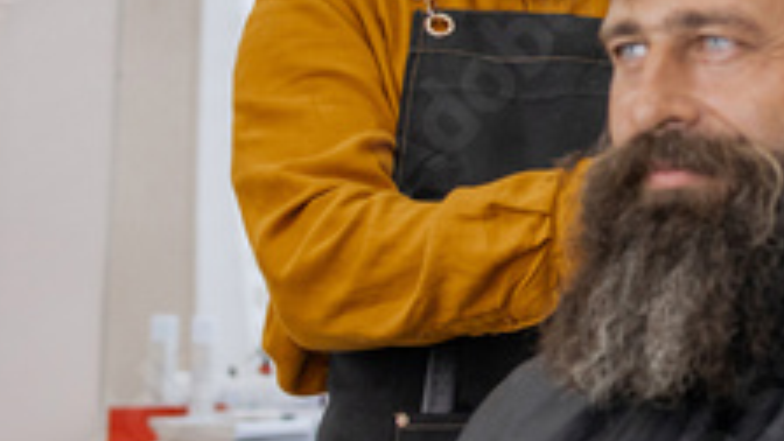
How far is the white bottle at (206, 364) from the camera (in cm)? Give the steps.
Endpoints: (205, 316), (204, 413)
Physical size ~ 25.5 cm
Size in pixels = sqrt((205 - 204)**2 + (413 - 316)**2) = 97 px
Focal length ~ 2140 px
Distance from the camera = focal length * physical size / size in pixels = 2140 * 25.5 / 97 = 562.6 cm
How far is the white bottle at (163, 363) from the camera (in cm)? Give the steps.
Endpoints: (164, 312), (161, 404)
Physical size ~ 23.9 cm
Size in pixels = sqrt((164 - 161)**2 + (404 - 312)**2) = 92 px
Distance from the camera = focal length * physical size / size in pixels = 2140 * 23.9 / 92 = 555.9 cm
